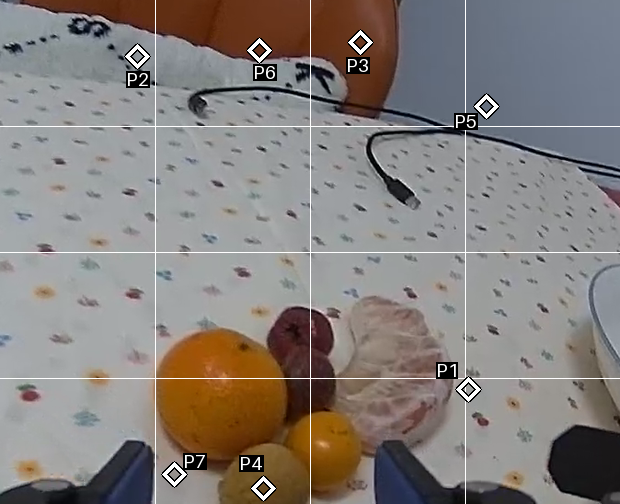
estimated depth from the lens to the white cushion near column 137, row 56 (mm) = 755
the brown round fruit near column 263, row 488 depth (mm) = 184
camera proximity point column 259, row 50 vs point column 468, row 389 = point column 468, row 389
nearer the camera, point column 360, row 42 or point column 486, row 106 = point column 360, row 42
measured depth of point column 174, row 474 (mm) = 202
